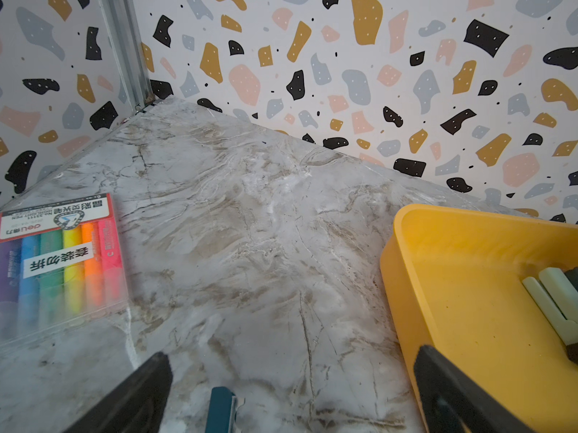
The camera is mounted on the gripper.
Should a centred tool travel away from or towards the right side of the frame to grab the rainbow highlighter packet @ x=58, y=254?
a) away from b) towards
a) away from
To close the sideways distance to the rainbow highlighter packet @ x=58, y=254, should the arm shift right or left as seen by the wrist camera?
a) right b) left
b) left
